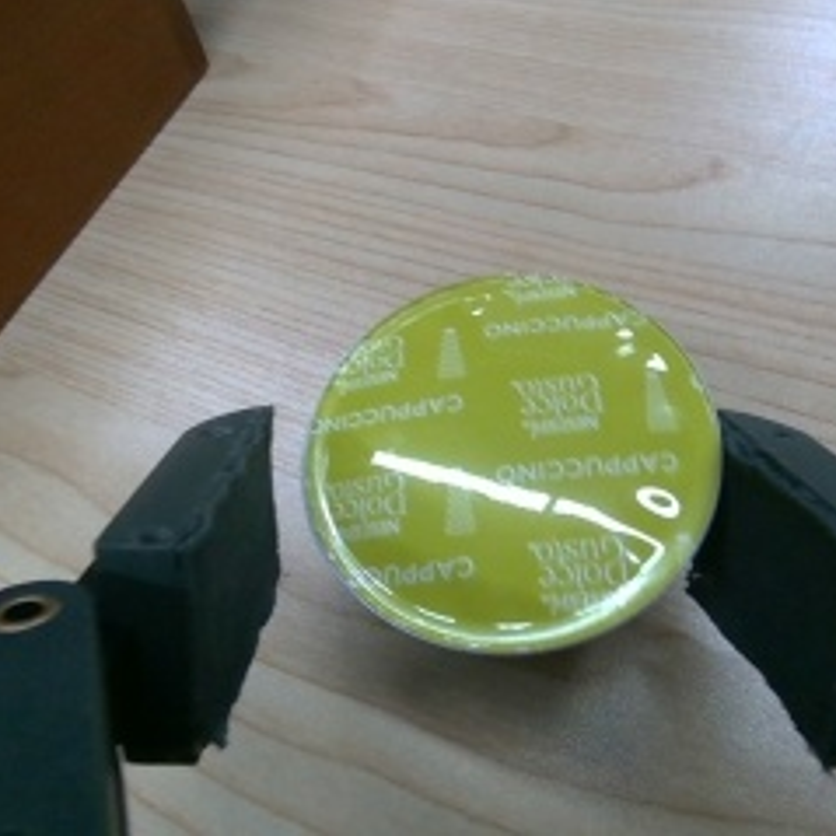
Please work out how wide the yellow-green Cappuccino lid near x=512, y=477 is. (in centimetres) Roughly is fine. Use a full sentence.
The span of the yellow-green Cappuccino lid near x=512, y=477 from edge to edge is 4 centimetres.
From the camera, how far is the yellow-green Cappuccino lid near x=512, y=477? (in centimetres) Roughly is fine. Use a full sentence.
The camera sees the yellow-green Cappuccino lid near x=512, y=477 at a depth of 8 centimetres.
